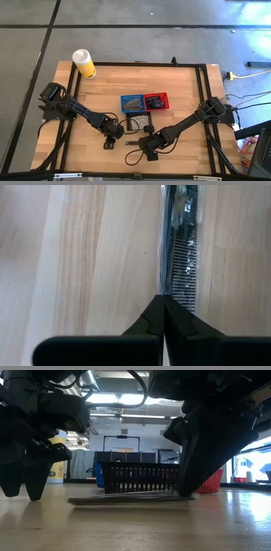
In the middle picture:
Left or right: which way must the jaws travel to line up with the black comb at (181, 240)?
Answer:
Right.
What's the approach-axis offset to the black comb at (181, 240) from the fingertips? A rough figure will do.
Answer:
1 inch.
